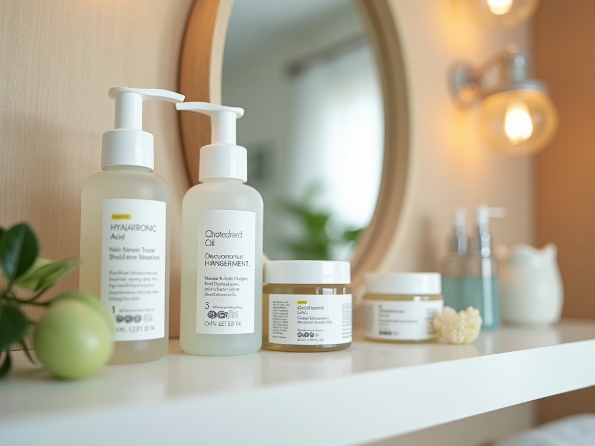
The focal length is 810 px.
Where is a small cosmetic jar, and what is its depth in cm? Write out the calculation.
Location: (306, 305)
Endpoints: (299, 351), (315, 261)
Span in the image = sqrt((315 - 299)^2 + (351 - 261)^2) = 91 px
Physical span ≈ 7.2 cm
Distance = focal length * physical span / span in the image = 810 * 7.2 / 91 = 64.1 cm
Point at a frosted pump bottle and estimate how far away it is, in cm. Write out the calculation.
Location: (129, 232)
Endpoints: (122, 87), (131, 363)
Span in the image = sqrt((131 - 122)^2 + (363 - 87)^2) = 276 px
Physical span ≈ 19.7 cm
Distance = focal length * physical span / span in the image = 810 * 19.7 / 276 = 57.8 cm
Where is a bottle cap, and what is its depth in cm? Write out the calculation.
Location: (307, 272)
Endpoints: (264, 272), (350, 272)
Span in the image = 350 - 264 = 86 px
Physical span ≈ 6.8 cm
Distance = focal length * physical span / span in the image = 810 * 6.8 / 86 = 64.0 cm
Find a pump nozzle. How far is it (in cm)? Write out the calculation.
Location: (131, 128)
Endpoints: (119, 165), (145, 89)
Span in the image = sqrt((145 - 119)^2 + (165 - 89)^2) = 80 px
Physical span ≈ 5.9 cm
Distance = focal length * physical span / span in the image = 810 * 5.9 / 80 = 59.7 cm
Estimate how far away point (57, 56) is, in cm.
65.0
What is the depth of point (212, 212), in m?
0.607
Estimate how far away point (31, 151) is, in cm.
63.3
